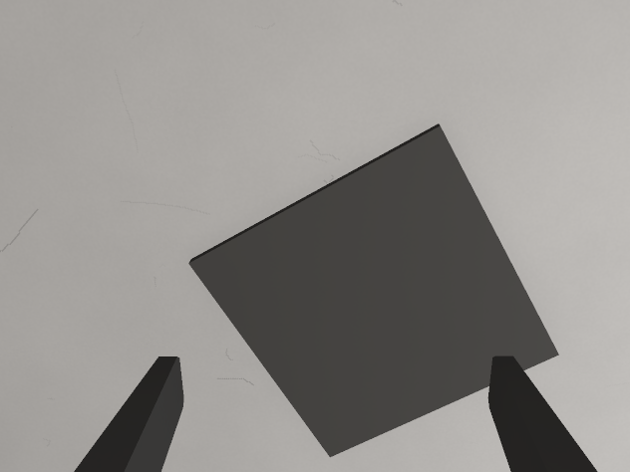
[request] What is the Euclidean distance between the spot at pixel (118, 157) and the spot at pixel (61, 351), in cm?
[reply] 5.8 centimetres
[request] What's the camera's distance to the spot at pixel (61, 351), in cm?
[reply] 17.2 centimetres
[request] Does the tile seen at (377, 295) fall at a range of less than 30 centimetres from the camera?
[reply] yep
